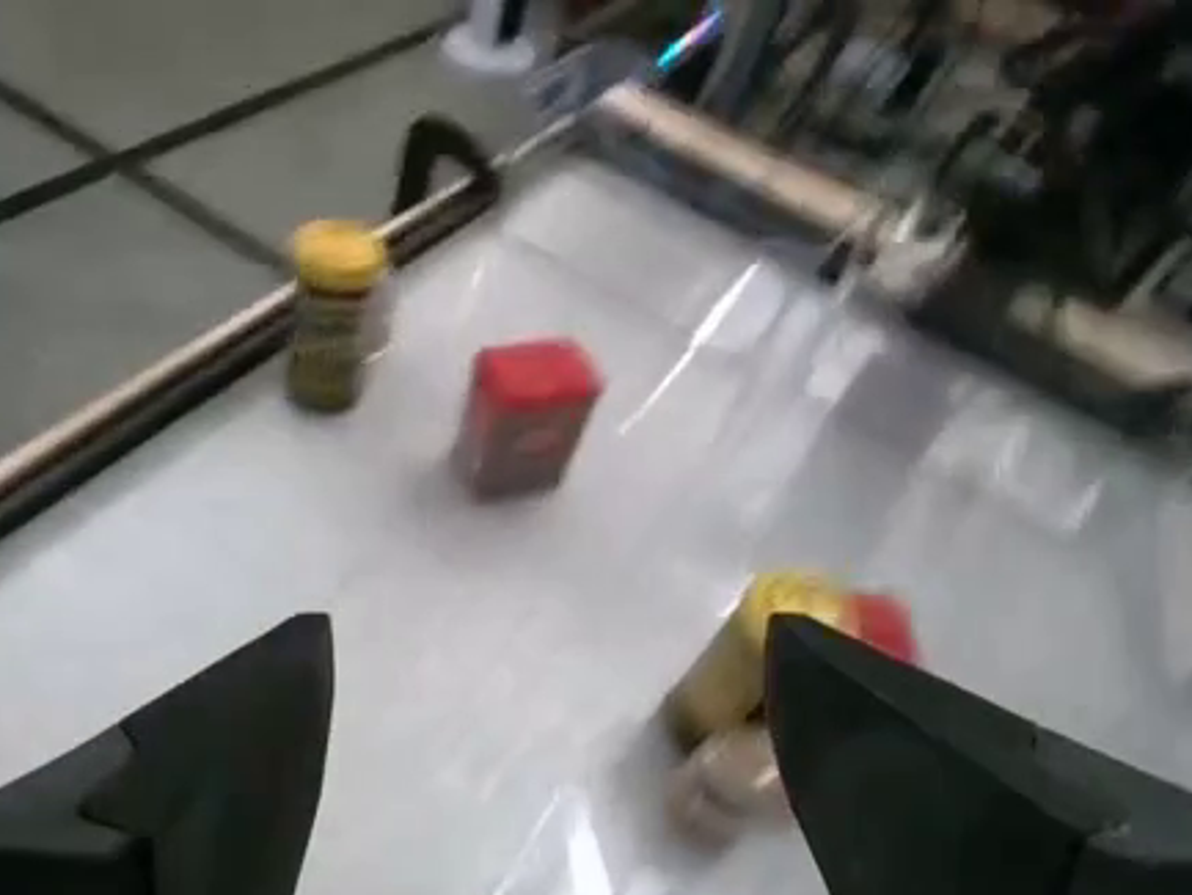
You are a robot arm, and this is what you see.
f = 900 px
[INFO] length (the small jar at (339, 249)) (meters): 0.112
[INFO] shallower of the yellow-lidded jar at (719, 692) and the small jar at (339, 249): yellow-lidded jar
[INFO] the small jar at (339, 249) aperture needed (meters): 0.052
